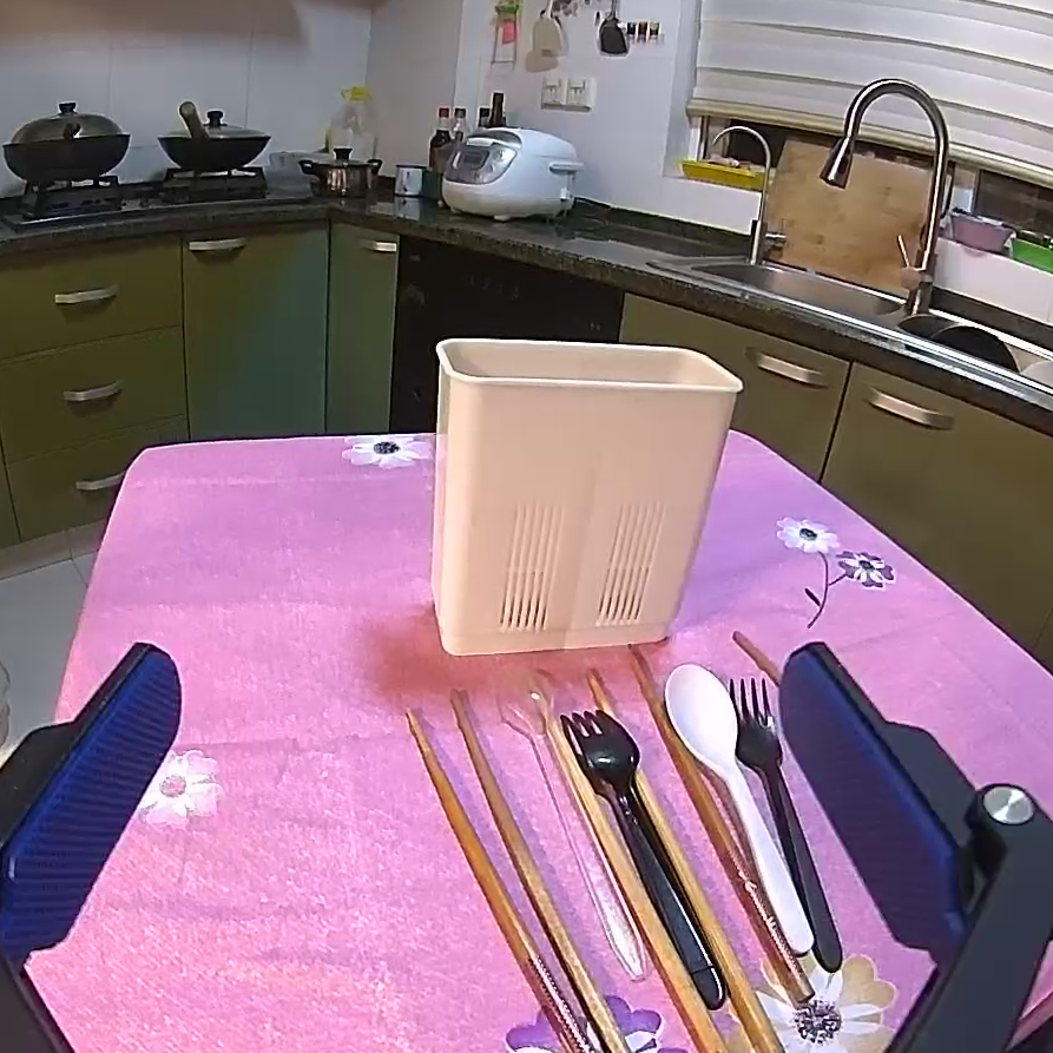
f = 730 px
**Question:** Please state how far the pink worktop at column 274, row 622 has to travel left/right, up/down and forward/back, in directions relative to the camera, to get to the white holder at column 580, row 504. [cm]
**Answer:** Right by 16.5cm, then up by 7.1cm, then back by 4.4cm.

**Question:** Across the image, toward the pink worktop at column 274, row 622, which way does the utensils at column 672, row 844 need to go? Left or right?
**Answer:** Left.

**Question:** Relative to the photo, should the utensils at column 672, row 844 be pushed down or up so it arrives at the pink worktop at column 274, row 622?
**Answer:** Up.

**Question:** Compared with 30cm, is the white holder at column 580, row 504 narrower?
**Answer:** Yes.

**Question:** Answer farther or closer: relative to the camera, which way must the pink worktop at column 274, row 622 move to reach the utensils at column 672, row 844?
**Answer:** Closer.

